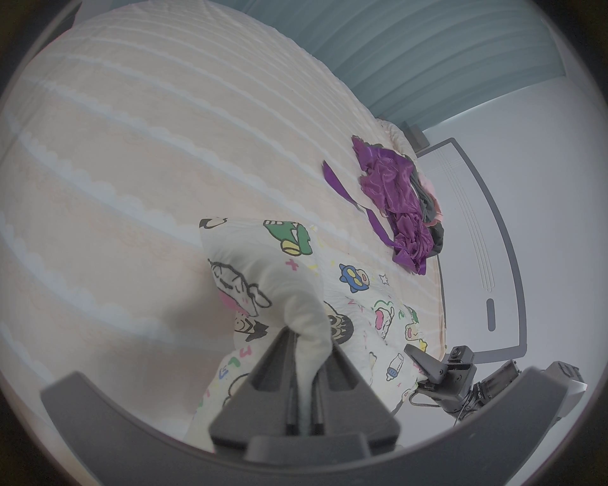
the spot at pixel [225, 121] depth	16.1 cm
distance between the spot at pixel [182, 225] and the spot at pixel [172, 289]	5.1 cm
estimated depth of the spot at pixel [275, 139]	20.8 cm
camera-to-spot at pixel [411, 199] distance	35.3 cm
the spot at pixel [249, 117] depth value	18.6 cm
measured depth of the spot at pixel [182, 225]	11.2 cm
